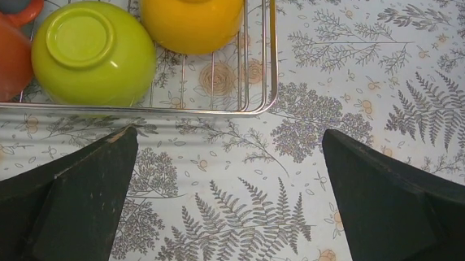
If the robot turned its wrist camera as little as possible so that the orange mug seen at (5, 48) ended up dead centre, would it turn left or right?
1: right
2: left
2
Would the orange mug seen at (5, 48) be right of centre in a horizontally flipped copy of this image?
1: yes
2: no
1
